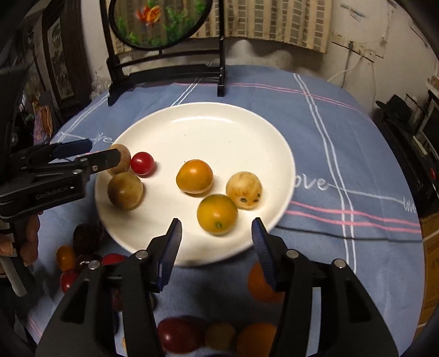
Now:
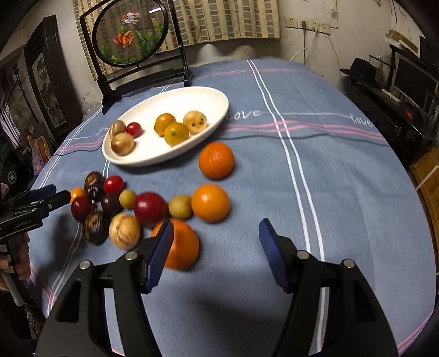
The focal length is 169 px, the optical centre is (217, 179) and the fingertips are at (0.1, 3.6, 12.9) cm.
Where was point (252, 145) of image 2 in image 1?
[314, 250]
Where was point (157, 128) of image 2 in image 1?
[181, 183]
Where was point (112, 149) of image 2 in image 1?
[110, 198]
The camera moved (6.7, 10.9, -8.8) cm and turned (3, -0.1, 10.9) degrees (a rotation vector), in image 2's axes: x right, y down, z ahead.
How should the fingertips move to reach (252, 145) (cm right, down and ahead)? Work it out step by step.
In image 1: (314, 250)
Lens distortion: too large to triangulate
Depth ≈ 23.3 cm
Right of the camera ≈ 5.0 cm
Down from the camera ≈ -4.8 cm
Offset = (right, down, depth) − fingertips = (5.0, -4.8, 23.3) − (0.1, 3.6, 12.9) = (4.9, -8.4, 10.4) cm
Would the fingertips close on that exact spot? no
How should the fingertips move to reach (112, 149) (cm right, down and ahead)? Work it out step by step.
In image 1: (110, 198)
Lens distortion: too large to triangulate
Depth ≈ 25.6 cm
Right of the camera ≈ -18.6 cm
Down from the camera ≈ -5.3 cm
Offset = (right, down, depth) − fingertips = (-18.6, -5.3, 25.6) − (0.1, 3.6, 12.9) = (-18.7, -8.9, 12.7) cm
Would the fingertips close on that exact spot? no
